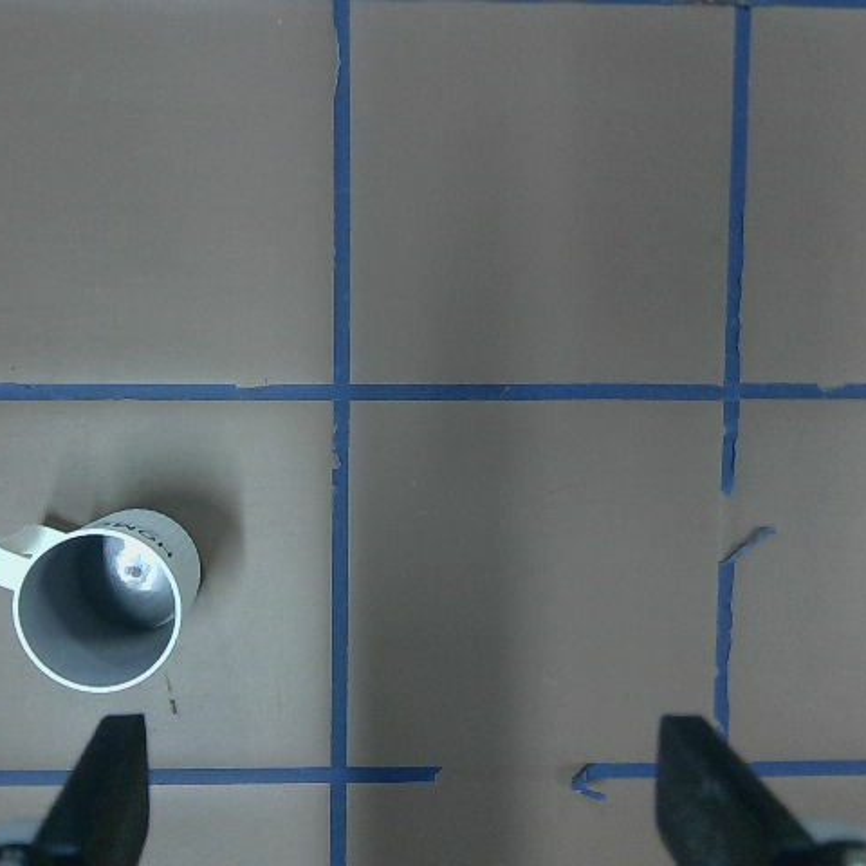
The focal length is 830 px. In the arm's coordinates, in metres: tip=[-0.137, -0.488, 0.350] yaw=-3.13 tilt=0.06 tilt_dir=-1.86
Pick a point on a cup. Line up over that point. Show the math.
Cup: pixel (103, 590)
Where the gripper would land: (341, 503)
Offset right in the picture: about -0.147 m
Offset up in the picture: about -0.052 m
Picture right, in the arm's axes = (cos(yaw), sin(yaw)) = (cos(-3.13), sin(-3.13)) = (-1.000, -0.012)
Picture up, in the arm's axes = (-sin(yaw), cos(yaw)) = (0.012, -1.000)
Move = offset right * picture right + offset up * picture up = -0.147 * (-1.000, -0.012) + (-0.052) * (0.012, -1.000) = (0.146, 0.054) m
Target = tip + move = (-0.137, -0.488) + (0.146, 0.054) = (0.009, -0.434) m
Length of the move = sqrt(0.146^2 + 0.054^2) = 0.156 m
Lined up already (within 0.02 m)? 0.156 >= 0.02, so no
